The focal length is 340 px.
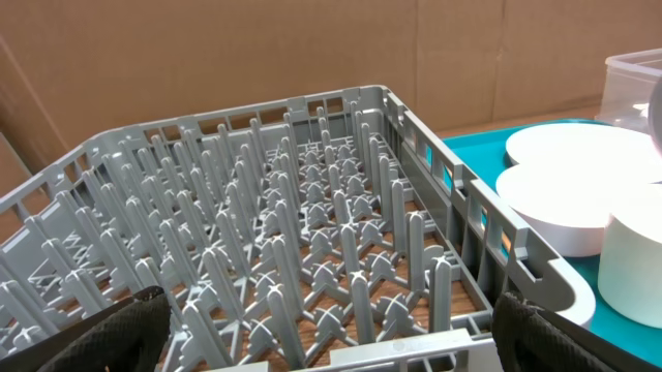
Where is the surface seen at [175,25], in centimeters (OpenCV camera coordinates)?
(-24.7, -25.6, 52.7)

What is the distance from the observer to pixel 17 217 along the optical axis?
0.408 meters

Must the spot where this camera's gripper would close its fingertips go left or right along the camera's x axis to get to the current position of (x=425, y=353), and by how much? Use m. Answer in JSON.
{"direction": "right", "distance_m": 0.043}

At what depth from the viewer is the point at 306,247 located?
0.373 m

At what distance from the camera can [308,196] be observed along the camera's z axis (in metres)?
0.432

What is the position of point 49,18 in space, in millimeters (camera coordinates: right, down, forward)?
(-440, -264, 519)

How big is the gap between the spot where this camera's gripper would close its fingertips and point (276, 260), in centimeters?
16.9

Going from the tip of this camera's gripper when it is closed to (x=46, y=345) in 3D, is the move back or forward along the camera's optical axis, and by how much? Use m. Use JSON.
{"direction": "back", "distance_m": 0.034}

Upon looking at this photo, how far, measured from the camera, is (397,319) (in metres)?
0.255

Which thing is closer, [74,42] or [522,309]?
[522,309]

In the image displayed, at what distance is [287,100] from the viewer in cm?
57.4

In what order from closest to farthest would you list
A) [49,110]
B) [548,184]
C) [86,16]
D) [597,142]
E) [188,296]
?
[188,296] < [548,184] < [597,142] < [86,16] < [49,110]

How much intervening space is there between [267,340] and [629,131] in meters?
0.529

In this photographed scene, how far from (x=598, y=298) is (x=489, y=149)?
288 millimetres

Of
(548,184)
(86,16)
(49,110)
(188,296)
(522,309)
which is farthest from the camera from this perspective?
(49,110)

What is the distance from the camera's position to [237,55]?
0.552m

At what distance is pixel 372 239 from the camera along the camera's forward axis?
1.170 ft

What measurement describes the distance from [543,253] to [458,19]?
1.526 ft

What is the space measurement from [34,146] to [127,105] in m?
0.210

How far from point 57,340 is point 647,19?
811 millimetres

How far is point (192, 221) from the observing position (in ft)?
1.181

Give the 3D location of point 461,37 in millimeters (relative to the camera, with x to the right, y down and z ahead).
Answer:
(215, -246, 550)

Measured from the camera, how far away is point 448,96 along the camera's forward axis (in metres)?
0.599

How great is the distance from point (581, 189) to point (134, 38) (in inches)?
25.95

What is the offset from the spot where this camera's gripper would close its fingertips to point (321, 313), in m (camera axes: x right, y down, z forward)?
(-0.007, 0.067, 0.173)

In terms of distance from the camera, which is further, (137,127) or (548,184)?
(137,127)

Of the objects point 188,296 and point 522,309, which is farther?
point 188,296
